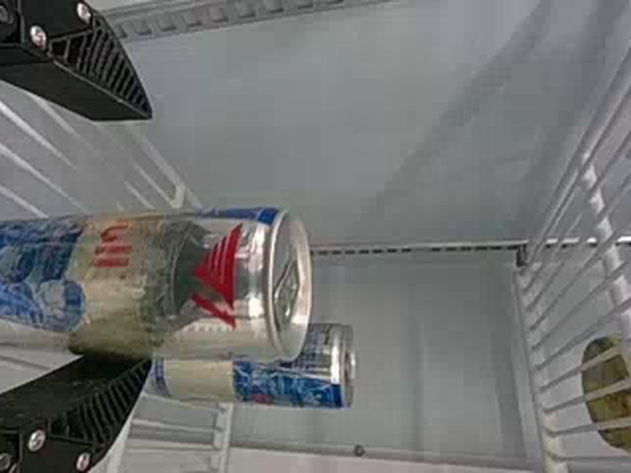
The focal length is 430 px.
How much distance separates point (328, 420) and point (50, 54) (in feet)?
1.261

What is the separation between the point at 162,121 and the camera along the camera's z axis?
10.95 inches

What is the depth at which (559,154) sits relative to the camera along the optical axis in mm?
290

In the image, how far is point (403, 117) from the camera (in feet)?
0.869

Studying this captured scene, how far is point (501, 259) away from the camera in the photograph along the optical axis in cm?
42.8

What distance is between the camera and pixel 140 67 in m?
0.237

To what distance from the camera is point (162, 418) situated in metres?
0.417

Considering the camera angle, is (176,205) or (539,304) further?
(539,304)

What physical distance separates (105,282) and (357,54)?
168mm

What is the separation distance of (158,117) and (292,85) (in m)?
0.094

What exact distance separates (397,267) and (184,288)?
1.187 ft

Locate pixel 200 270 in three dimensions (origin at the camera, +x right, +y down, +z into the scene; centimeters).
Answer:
(-3.3, 1.0, 12.3)

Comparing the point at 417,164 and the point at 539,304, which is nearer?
the point at 417,164

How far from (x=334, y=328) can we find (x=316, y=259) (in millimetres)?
199

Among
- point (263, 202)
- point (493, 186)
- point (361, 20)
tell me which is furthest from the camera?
point (263, 202)

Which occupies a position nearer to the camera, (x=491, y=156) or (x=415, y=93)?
(x=415, y=93)

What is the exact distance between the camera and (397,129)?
10.83 inches

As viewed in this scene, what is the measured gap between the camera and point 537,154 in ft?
0.957

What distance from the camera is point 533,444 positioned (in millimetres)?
373

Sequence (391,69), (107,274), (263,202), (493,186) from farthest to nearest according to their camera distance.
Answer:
(263,202), (493,186), (391,69), (107,274)

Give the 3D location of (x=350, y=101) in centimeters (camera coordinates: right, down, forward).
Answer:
(2.0, -8.1, 25.5)

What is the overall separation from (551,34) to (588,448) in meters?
0.330

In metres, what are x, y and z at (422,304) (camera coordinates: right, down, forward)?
(0.110, 0.070, 0.442)
